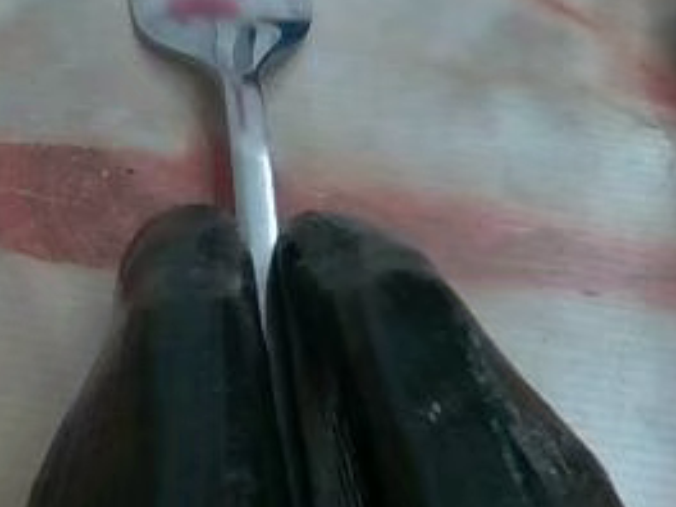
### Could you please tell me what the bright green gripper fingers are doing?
The gripper fingers are actually black or very dark rather than bright green, and they are holding a thin metal handle.

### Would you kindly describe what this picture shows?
Two dark gripper fingers are closed around the narrow handle of a shiny metal utensil, above a pale surface with reddish bands.

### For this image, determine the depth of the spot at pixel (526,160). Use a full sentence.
The distance from the camera to the spot at pixel (526,160) is 12.2 cm.

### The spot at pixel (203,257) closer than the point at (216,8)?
Yes

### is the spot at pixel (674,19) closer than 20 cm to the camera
Yes

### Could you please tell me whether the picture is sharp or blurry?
The picture is rather blurry, with soft edges and little fine detail.

